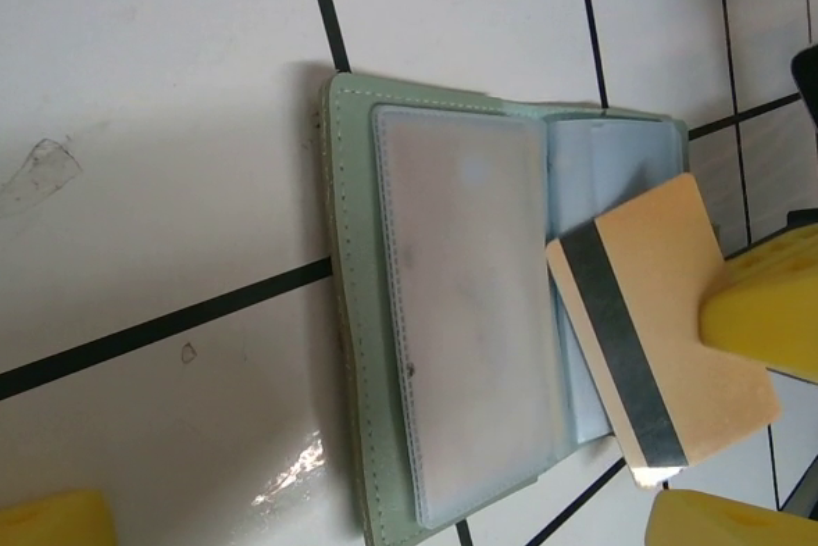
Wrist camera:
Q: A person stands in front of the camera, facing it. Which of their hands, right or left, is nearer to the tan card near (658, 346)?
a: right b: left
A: b
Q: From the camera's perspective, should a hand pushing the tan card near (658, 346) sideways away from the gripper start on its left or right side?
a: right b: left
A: b
